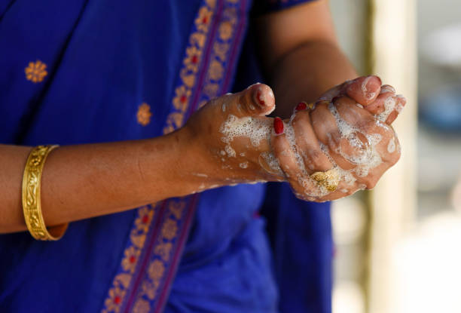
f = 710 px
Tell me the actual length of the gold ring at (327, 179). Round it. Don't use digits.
Two centimetres
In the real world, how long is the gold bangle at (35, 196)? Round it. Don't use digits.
Seven centimetres
